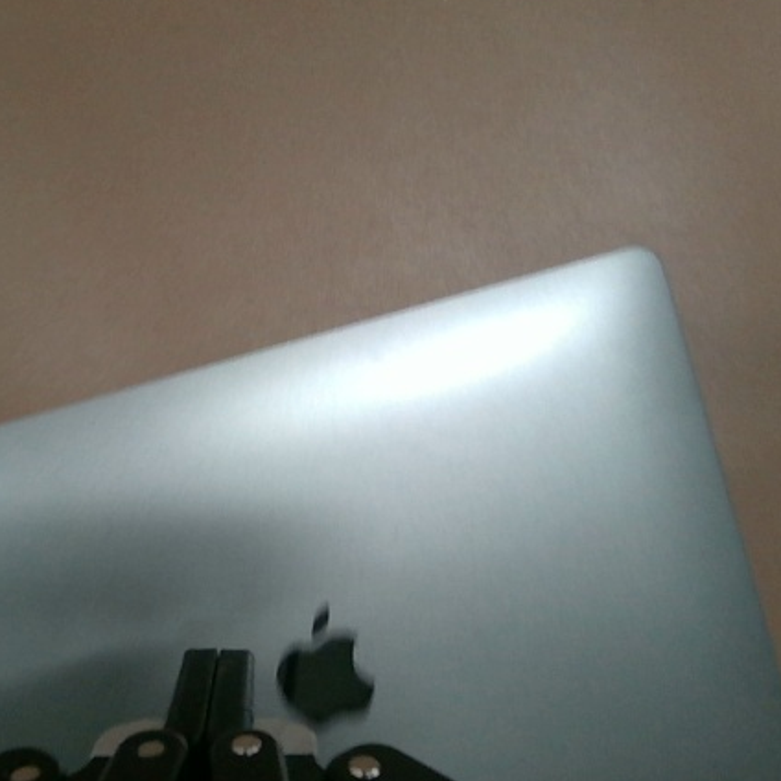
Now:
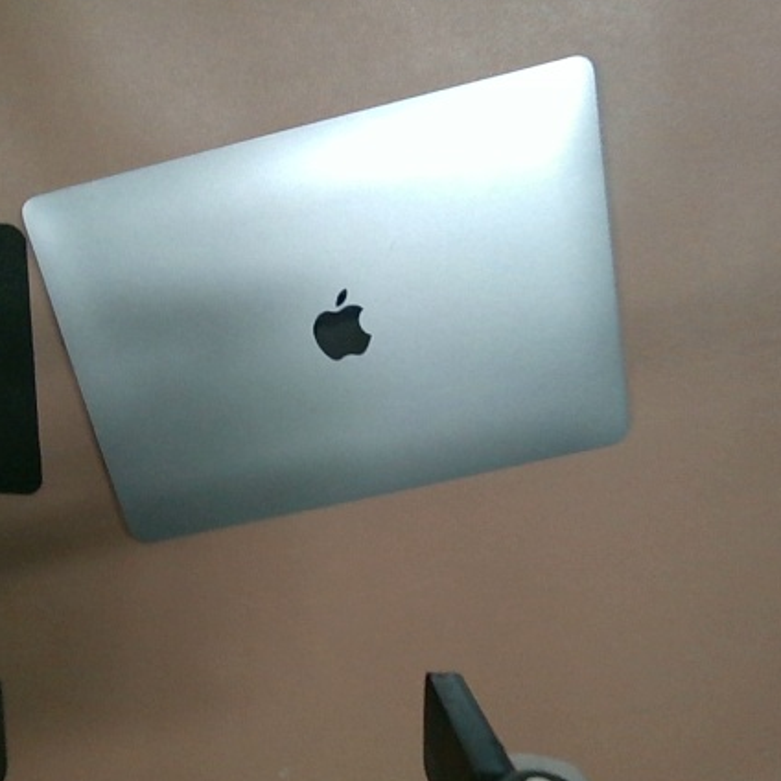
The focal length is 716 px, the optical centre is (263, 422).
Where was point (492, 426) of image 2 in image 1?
out of view
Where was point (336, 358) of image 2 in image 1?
[316, 725]
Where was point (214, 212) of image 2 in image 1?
[105, 492]
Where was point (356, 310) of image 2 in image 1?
[346, 645]
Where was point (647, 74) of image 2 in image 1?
[730, 271]
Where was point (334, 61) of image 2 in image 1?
[283, 267]
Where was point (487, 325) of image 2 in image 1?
[562, 650]
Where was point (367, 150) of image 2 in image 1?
[343, 388]
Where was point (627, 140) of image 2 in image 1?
[721, 360]
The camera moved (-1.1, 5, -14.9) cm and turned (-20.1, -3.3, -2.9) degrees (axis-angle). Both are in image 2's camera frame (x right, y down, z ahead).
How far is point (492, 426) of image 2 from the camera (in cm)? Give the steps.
Match in image 1: out of view, so can't triangulate
Estimated depth ≈ 41.2 cm
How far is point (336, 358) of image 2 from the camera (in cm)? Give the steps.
Match in image 1: (316, 725)
Lens distortion: small
With the camera's turn undone = (316, 725) rotated by (20.1, 3.3, 2.9) degrees = (344, 461)
Parallax in y = 461 - 358 = 103 px
Pixels from centre = 461 - 422 = 39 px
Depth = (focal length * move down - pixels from centre * move ahead) / parallax = (716 * 5 - 39 * (-14.9)) / 103 = (3580 - (-581.1)) / 103 = 4161.1 / 103 = 40.4 cm
